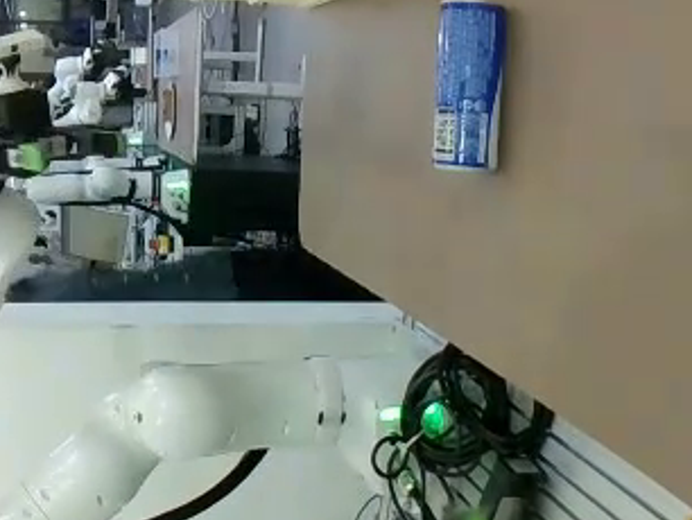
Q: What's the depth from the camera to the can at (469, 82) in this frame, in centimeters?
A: Close to 62.5cm.
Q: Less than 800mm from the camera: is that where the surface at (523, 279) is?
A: yes
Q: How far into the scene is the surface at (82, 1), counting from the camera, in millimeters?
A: About 6557mm from the camera.
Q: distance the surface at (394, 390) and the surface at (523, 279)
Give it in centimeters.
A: 42.1cm
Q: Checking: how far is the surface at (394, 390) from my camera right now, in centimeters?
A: Looks like 100.9cm.
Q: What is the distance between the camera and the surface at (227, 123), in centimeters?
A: I'd say 450.2cm.
